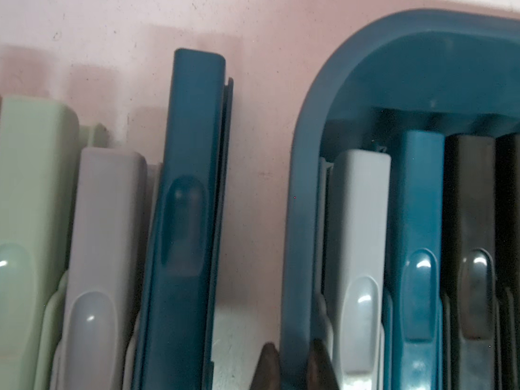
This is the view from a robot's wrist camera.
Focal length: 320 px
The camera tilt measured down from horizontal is 82 deg.
